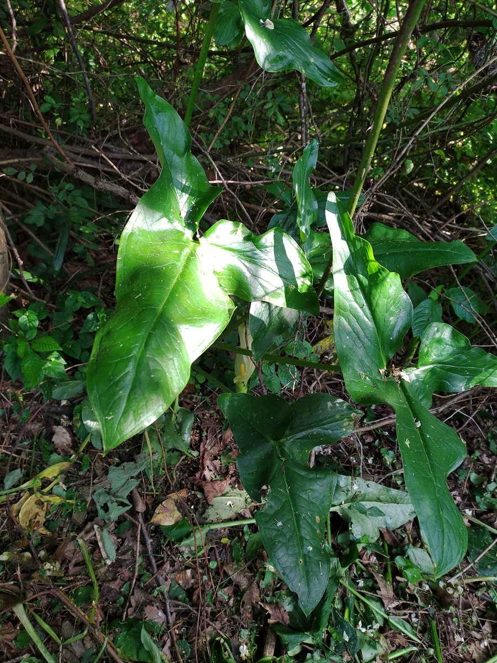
Q1. How wide is the bare twig at (91,179) from the gripper's point of view, in centimetres? No need to be exact.
A1. I'd estimate 1 centimeter.

Q2. What does the large sunlit leaf at (179,286) measure across, in centimetres? No need to be exact.
A2. That'd be about 17 centimeters.

